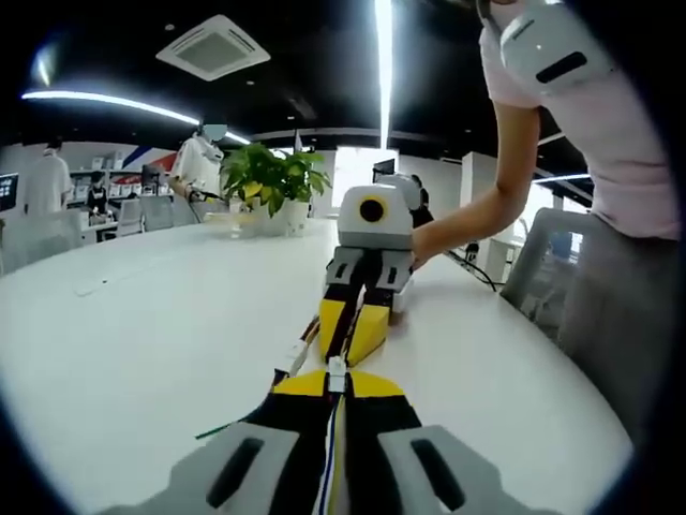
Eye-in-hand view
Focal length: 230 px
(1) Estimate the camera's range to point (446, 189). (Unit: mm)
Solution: 4804 mm.
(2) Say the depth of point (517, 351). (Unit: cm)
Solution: 15.3 cm.
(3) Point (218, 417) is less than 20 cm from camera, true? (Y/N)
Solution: Y.
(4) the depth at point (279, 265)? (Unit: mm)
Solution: 385 mm.
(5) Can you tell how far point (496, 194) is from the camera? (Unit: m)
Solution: 0.304 m.
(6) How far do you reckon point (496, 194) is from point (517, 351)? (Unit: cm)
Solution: 27.0 cm.
